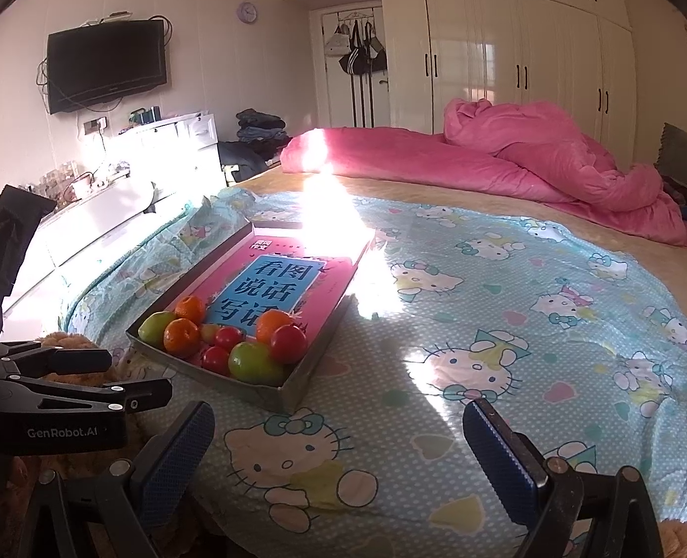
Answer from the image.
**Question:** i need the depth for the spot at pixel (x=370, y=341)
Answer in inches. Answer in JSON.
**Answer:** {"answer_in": 12.0}

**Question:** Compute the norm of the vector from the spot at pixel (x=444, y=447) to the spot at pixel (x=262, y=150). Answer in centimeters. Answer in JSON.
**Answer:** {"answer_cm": 213.4}

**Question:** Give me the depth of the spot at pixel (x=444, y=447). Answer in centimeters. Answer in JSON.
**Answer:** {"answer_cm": 19.5}

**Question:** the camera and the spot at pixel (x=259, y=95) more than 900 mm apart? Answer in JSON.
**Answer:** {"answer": true}

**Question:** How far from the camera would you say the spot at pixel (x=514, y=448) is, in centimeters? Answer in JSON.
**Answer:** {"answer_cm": 6.8}

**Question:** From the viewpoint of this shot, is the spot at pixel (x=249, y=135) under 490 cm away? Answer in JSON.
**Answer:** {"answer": true}

